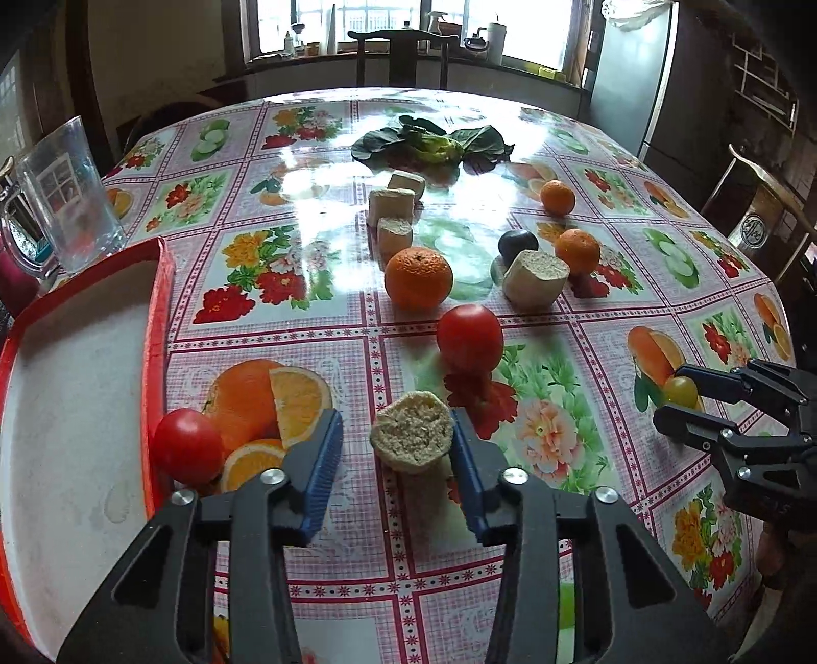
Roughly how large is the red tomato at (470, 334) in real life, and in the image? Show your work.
Real size ≈ 3.1 cm
Edge pixels: (470, 304), (470, 373)
Size in pixels = 373 - 304 = 69 px
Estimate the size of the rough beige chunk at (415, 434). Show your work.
Real size ≈ 2.4 cm
Edge pixels: (389, 405), (438, 459)
Size in pixels = √((438 - 389)² + (459 - 405)²) = 73 px
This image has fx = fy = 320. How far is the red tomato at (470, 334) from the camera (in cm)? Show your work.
Depth = focal length × real size / size in pixels = 320 × 3.1 / 69 = 14.4 cm
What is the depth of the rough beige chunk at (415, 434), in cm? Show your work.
Depth = focal length × real size / size in pixels = 320 × 2.4 / 73 = 10.5 cm
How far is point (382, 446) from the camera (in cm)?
9.7
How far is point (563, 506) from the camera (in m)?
0.066
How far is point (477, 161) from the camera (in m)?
0.298
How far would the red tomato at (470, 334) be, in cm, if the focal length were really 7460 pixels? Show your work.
Depth = focal length × real size / size in pixels = 7460 × 3.1 / 69 = 335.2 cm
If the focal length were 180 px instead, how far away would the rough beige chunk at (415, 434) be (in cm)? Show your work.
Depth = focal length × real size / size in pixels = 180 × 2.4 / 73 = 5.9 cm
